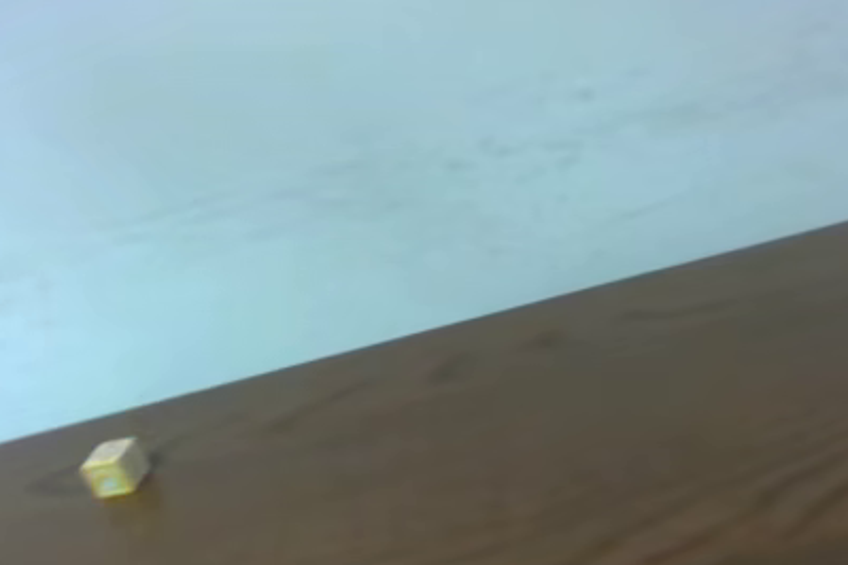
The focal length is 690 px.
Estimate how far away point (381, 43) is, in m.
0.537
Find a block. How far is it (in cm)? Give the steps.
Location: (113, 468)
Edges: (103, 442), (127, 492)
Size in pixels = sqrt((127 - 103)^2 + (492 - 442)^2) = 55 px
Physical size ≈ 4.3 cm
Depth = focal length * physical size / size in pixels = 690 * 4.3 / 55 = 53.9 cm
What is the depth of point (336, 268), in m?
0.615
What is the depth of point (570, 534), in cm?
36.3
